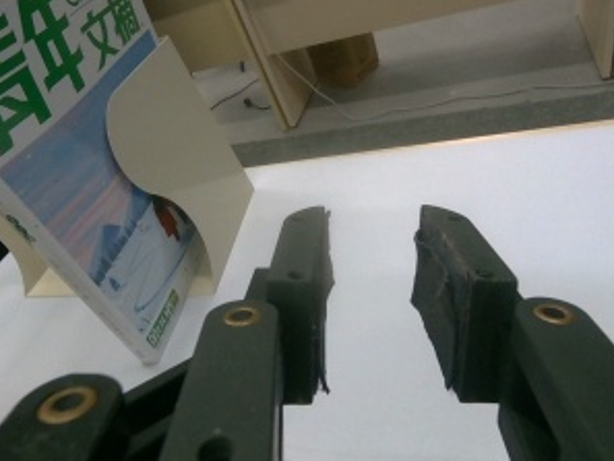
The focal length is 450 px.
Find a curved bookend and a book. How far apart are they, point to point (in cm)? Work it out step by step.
Curved bookend: at (170, 145), depth ~ 34.5 cm
Book: at (27, 40), depth ~ 23.2 cm
Difference across the image ~ 5.1 cm
Depth difference = 34.5 - 23.2 = 11.3 cm
Total distance = sqrt(difference across the image**2 + depth difference**2) = sqrt(5.1**2 + 11.3**2) = 12.4 cm
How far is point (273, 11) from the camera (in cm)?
155.6
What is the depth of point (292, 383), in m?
0.078
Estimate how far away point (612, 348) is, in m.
0.062
